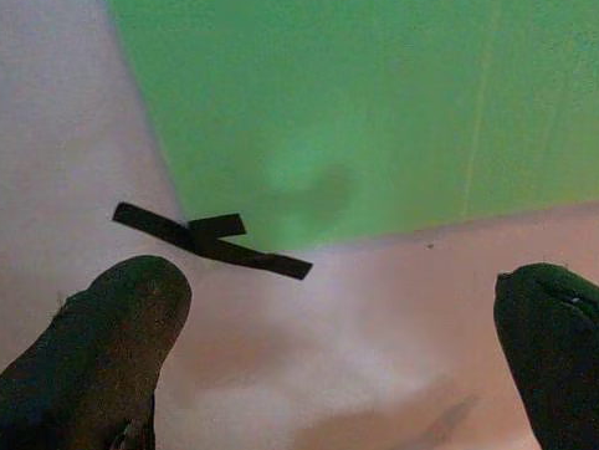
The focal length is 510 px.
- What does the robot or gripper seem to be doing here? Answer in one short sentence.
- It seems to be holding its open gripper over a surface, but the exact task isn't clear.
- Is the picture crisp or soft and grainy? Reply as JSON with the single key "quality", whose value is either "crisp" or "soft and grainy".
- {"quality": "soft and grainy"}
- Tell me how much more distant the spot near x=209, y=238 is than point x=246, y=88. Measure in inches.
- 2.4 inches
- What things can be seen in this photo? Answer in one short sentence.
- Two dark gripper fingers, strips of black tape and a green sheet or panel on a pale surface are in view.
